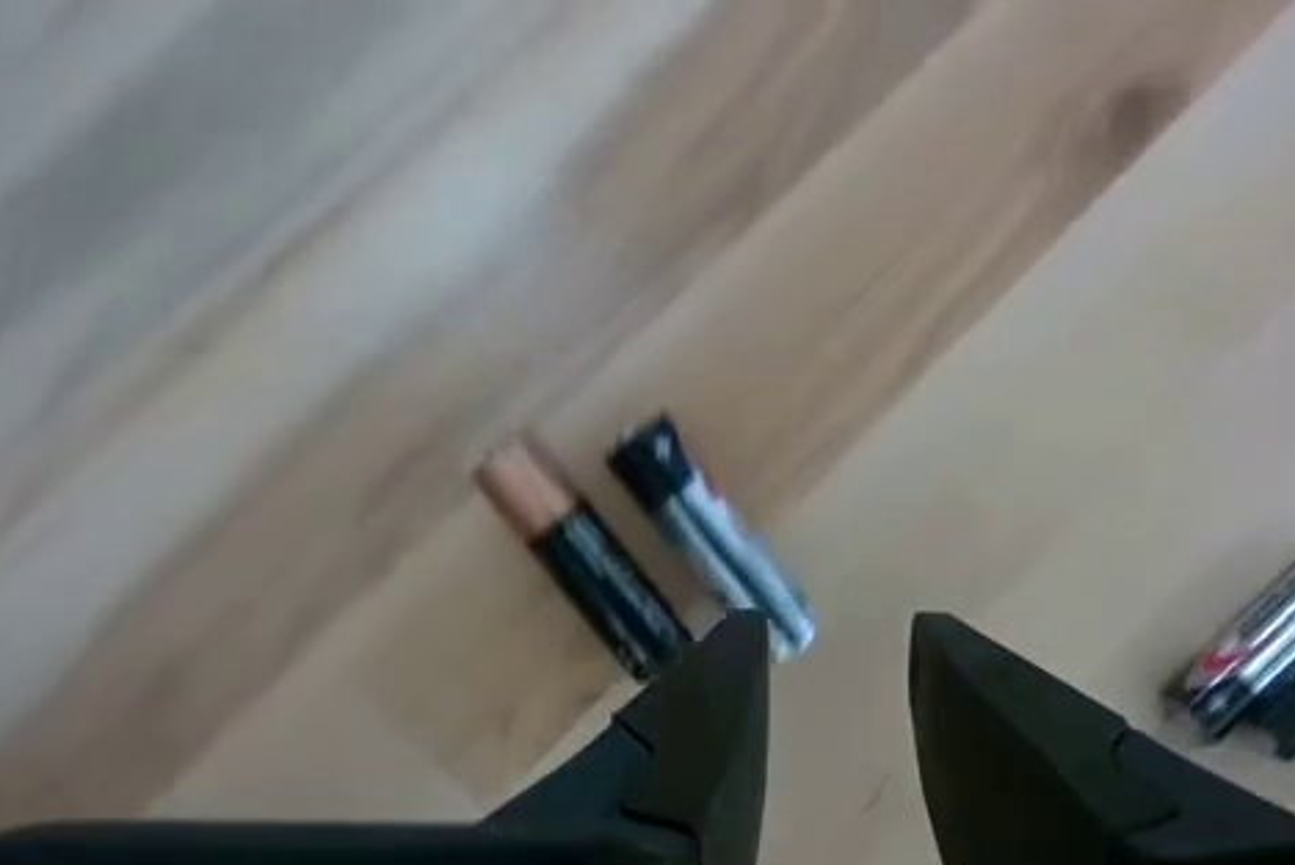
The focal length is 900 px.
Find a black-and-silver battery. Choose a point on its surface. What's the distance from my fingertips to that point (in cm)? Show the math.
Where the fingertips would meet: at (840, 663), depth ≈ 11.0 cm
Black-and-silver battery: at (697, 520), depth ≈ 16.3 cm
Forward = object depth - fingertip depth = 16.3 - 11.0 = 5.3 cm
Right of the fingertips ≈ -2.1 cm
Down from the fingertips ≈ -1.6 cm
Straight-line distance = sqrt(forward^2 + right^2 + down^2) = sqrt(5.3^2 + (-2.1)^2 + (-1.6)^2) = 5.9 cm
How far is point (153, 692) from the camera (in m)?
0.157
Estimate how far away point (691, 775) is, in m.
0.067
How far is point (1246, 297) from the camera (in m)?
0.180
